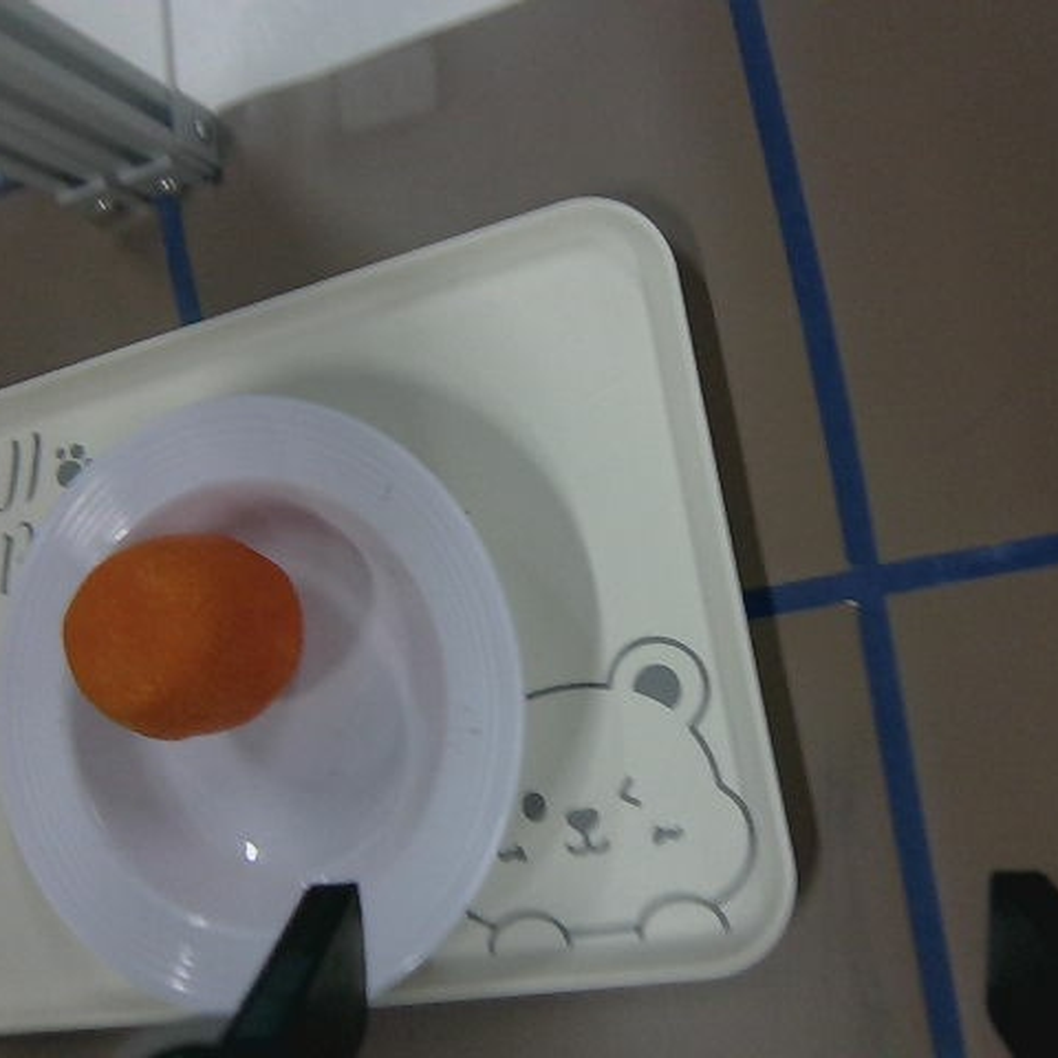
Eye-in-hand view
the tray camera depth:
35 centimeters
breadth of the orange:
8 centimeters
